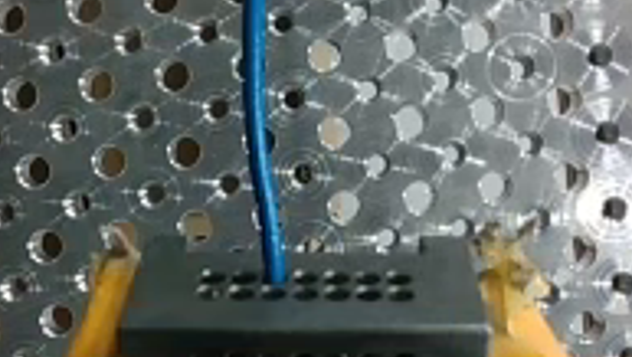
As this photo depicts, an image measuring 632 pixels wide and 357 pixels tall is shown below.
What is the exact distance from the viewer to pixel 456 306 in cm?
11.0

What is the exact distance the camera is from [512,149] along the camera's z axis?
26.3cm

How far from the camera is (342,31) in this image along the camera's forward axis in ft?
0.854

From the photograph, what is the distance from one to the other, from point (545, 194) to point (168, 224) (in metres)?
0.101

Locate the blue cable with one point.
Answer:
(260,40)

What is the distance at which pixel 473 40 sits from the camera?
0.261 m

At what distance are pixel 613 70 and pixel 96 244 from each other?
145 mm

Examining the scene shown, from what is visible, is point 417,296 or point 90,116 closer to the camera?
point 417,296

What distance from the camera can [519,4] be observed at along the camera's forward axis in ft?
0.857

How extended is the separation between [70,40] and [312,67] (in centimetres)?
6.4

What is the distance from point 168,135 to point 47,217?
0.039 metres

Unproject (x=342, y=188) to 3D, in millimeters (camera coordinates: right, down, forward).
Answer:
(7, 3, 262)

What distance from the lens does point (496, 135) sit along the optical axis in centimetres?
26.2

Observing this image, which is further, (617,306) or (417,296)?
(617,306)

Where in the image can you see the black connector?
[299,329]

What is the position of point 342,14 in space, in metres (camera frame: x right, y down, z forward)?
(0.007, -0.043, 0.260)

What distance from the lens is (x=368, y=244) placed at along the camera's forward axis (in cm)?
26.3

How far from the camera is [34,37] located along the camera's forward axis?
0.849 feet
